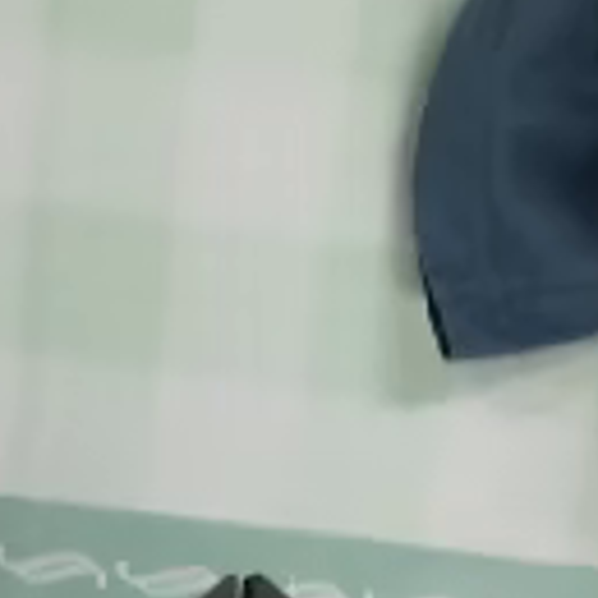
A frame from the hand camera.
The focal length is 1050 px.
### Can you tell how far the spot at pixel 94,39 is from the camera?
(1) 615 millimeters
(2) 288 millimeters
(2) 288 millimeters

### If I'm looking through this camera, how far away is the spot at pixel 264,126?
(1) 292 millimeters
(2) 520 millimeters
(1) 292 millimeters

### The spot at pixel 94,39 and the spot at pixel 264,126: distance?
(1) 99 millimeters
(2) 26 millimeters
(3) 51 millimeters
(3) 51 millimeters

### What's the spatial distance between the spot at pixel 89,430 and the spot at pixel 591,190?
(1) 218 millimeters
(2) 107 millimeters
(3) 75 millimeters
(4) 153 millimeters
(4) 153 millimeters

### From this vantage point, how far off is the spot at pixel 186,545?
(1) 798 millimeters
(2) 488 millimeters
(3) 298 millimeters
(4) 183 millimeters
(3) 298 millimeters

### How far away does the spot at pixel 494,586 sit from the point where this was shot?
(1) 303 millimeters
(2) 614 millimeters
(1) 303 millimeters

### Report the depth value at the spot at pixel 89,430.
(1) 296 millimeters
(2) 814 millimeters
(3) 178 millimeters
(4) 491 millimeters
(1) 296 millimeters

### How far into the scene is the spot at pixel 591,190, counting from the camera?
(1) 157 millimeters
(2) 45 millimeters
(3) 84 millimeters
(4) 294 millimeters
(4) 294 millimeters

